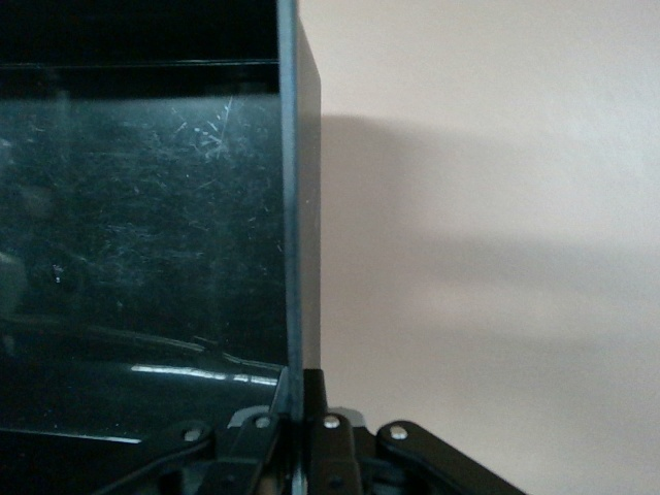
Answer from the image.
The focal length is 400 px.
**At what distance from the camera does pixel <275, 27> appear?**
Roughly 6.1 in from the viewpoint.

**Depth reading at pixel <155, 425>?**
Its depth is about 9.6 in.

**From pixel <560, 339>, how far is pixel <448, 279>?**
Looks like 3.7 in.

**Guess how far pixel <560, 339> is from the lens.**
It's about 11.3 in away.

**Where along the depth axis is pixel <530, 292>, counting from the camera?**
Its depth is about 11.1 in.

**What depth would a depth sensor at the camera report for pixel <448, 279>?**
11.3 in from the camera.

**At what distance from the camera does pixel <180, 298> appear?**
9.2 in.

